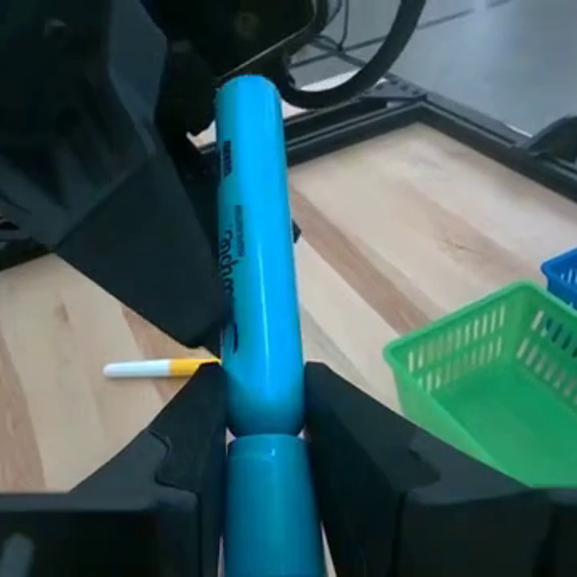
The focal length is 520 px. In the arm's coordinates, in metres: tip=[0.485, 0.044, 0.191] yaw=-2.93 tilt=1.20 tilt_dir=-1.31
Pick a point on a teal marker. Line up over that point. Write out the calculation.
Teal marker: pixel (250, 289)
Where the gripper would land: (262, 378)
Error right in the picture ≈ -0.001 m
Error up in the picture ≈ 0.009 m
Picture right, in the arm's axes = (cos(yaw), sin(yaw)) = (cos(-2.93), sin(-2.93)) = (-0.978, -0.210)
Picture up, in the arm's axes = (-sin(yaw), cos(yaw)) = (0.210, -0.978)
Move = error right × picture right + error up × picture up = -0.001 × (-0.978, -0.210) + 0.009 × (0.210, -0.978) = (0.003, -0.009) m
New position = tip + move = (0.485, 0.044) + (0.003, -0.009) = (0.488, 0.035) m
Length of the move = √(0.003² + (-0.009)²) = 0.009 m
Lined up before the move (within 0.02 m)? 0.009 < 0.02, so yes
